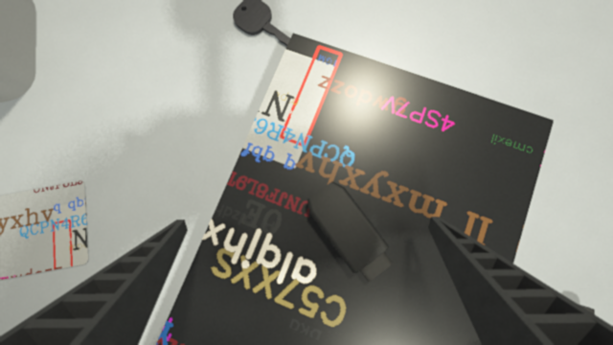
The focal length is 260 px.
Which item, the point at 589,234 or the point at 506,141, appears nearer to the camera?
the point at 506,141

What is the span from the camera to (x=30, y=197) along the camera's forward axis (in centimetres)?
17.5

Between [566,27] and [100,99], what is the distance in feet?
1.055

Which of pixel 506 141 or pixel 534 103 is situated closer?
pixel 506 141

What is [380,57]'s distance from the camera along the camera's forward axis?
0.180 m

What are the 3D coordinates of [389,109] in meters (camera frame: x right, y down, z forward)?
(0.045, -0.034, 0.142)

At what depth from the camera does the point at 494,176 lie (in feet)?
0.441

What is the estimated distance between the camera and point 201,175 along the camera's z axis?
17.3 cm

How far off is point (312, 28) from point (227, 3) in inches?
2.57

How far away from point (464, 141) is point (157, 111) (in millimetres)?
191

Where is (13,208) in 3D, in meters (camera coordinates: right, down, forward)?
(-0.193, 0.024, 0.174)

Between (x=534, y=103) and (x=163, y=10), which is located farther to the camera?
(x=163, y=10)

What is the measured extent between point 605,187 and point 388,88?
149 millimetres

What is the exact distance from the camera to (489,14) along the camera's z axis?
181mm

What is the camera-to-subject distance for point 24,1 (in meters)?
0.190

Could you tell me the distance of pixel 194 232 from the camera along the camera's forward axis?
0.168 meters

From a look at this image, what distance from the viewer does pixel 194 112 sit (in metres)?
0.180
